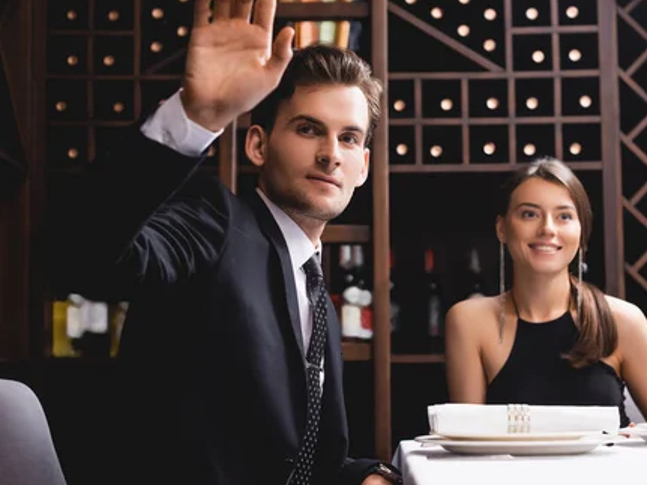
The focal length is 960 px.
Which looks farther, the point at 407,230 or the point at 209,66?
the point at 407,230

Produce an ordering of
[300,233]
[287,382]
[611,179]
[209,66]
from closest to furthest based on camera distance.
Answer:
[209,66]
[287,382]
[300,233]
[611,179]

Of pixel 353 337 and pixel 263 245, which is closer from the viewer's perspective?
pixel 263 245

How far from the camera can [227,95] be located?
1058mm

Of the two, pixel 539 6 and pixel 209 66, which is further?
pixel 539 6

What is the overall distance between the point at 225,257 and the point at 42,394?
184 centimetres

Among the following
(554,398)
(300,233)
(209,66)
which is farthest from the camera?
(554,398)

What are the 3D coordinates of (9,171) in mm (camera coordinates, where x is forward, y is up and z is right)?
(2868, 206, -918)

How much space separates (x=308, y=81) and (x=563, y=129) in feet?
5.27

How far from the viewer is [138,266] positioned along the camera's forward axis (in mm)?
1093

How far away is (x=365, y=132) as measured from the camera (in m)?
1.68

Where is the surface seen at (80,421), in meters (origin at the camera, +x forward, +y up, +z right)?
(3.09, -0.57, -0.77)

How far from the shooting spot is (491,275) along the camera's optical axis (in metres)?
3.24

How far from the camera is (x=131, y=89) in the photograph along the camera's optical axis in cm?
310

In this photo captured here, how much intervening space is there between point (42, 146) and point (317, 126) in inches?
65.7

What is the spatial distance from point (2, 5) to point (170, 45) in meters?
0.52

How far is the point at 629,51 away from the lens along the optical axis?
322cm

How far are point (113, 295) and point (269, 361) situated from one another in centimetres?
27

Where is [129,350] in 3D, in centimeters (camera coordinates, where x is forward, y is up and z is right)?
(127, -14, -25)

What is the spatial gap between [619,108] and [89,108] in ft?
5.55

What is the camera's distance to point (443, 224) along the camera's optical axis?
332 centimetres

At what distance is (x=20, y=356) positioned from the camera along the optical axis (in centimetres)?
292

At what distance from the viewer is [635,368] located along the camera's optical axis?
222 cm
